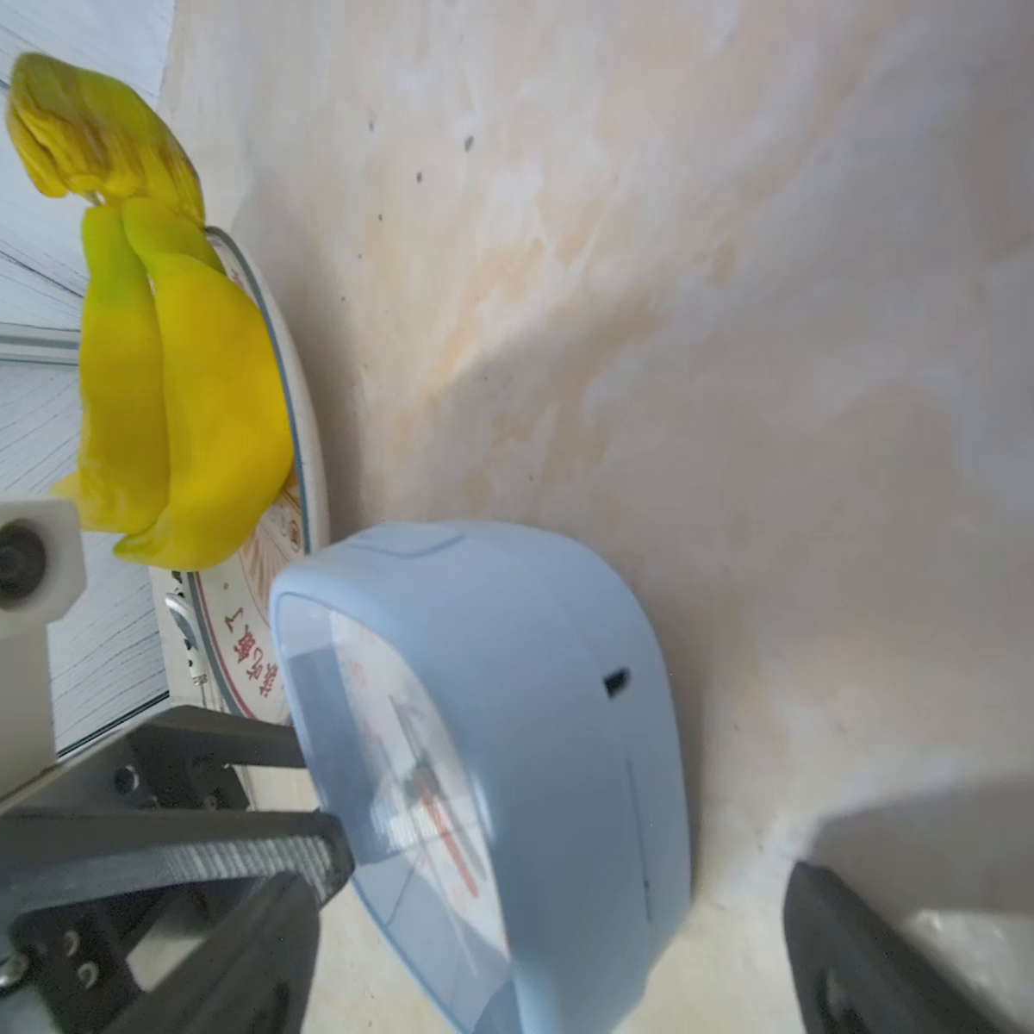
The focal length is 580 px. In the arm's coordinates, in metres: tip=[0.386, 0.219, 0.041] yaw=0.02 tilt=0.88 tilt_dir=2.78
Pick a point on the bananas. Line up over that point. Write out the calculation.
Bananas: pixel (186, 376)
Going straight down, the gripper lands at: (558, 879)
Error right in the picture: about -0.150 m
Error up in the picture: about 0.084 m
Picture right, in the arm's axes = (cos(yaw), sin(yaw)) = (cos(0.02), sin(0.02)) = (1.000, 0.020)
Picture up, in the arm's axes = (-sin(yaw), cos(yaw)) = (-0.020, 1.000)
Move = error right * picture right + error up * picture up = -0.150 * (1.000, 0.020) + 0.084 * (-0.020, 1.000) = (-0.152, 0.081) m
Target = tip + move = (0.386, 0.219) + (-0.152, 0.081) = (0.234, 0.300) m
Distance to move = sqrt((-0.152)^2 + 0.081^2) = 0.172 m
Lined up before the move (within 0.02 m)? 0.172 >= 0.02, so no
